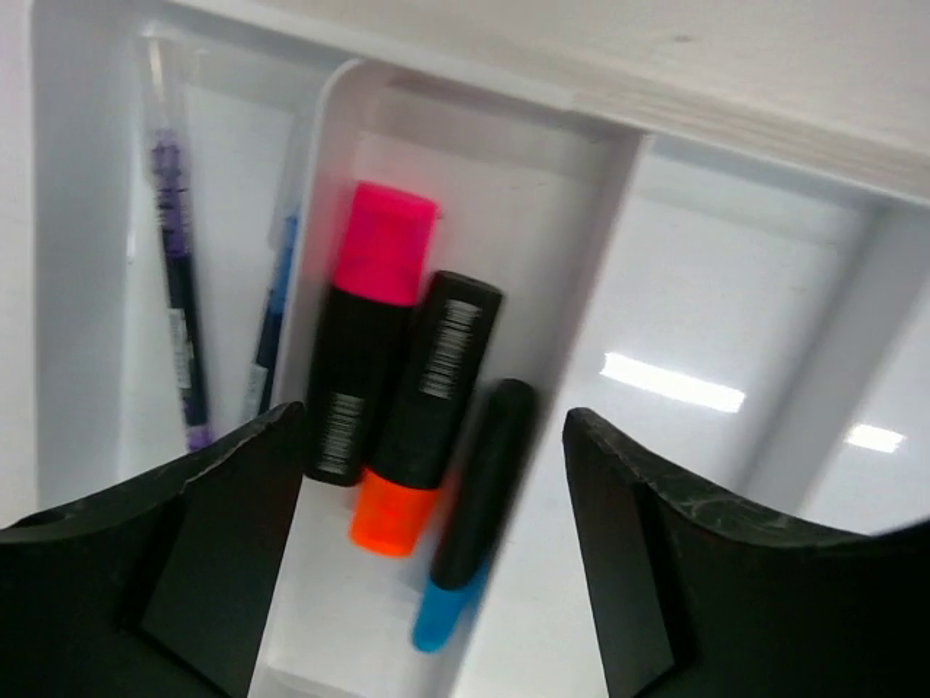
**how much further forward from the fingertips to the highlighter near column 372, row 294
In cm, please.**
About 4 centimetres along the axis.

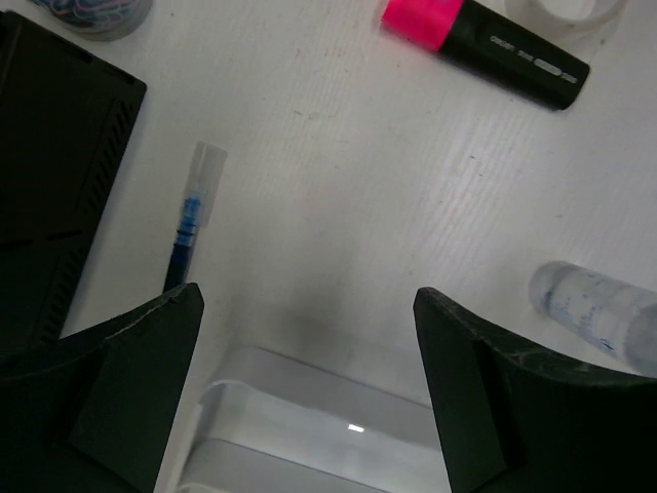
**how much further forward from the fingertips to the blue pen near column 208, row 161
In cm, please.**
About 9 centimetres along the axis.

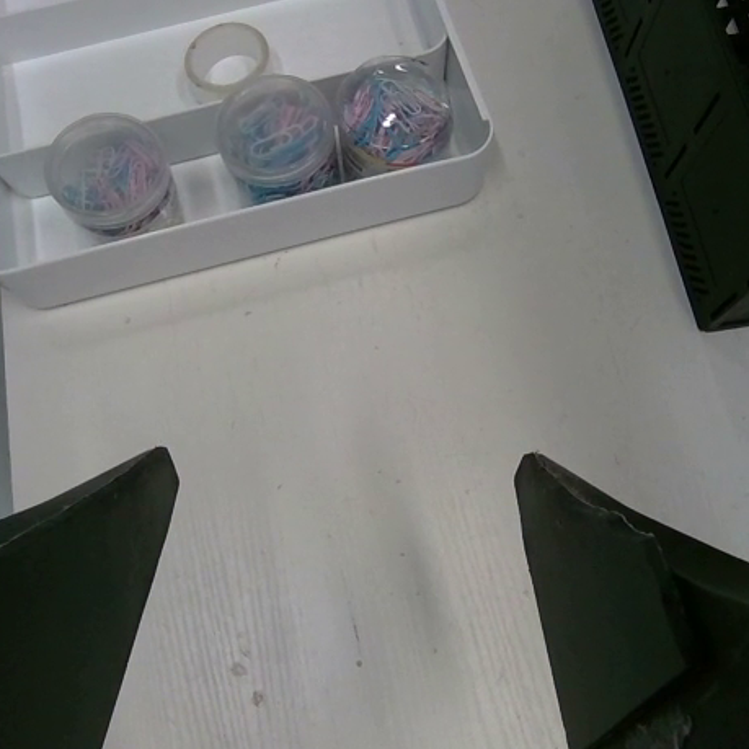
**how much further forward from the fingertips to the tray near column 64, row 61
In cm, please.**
About 33 centimetres along the axis.

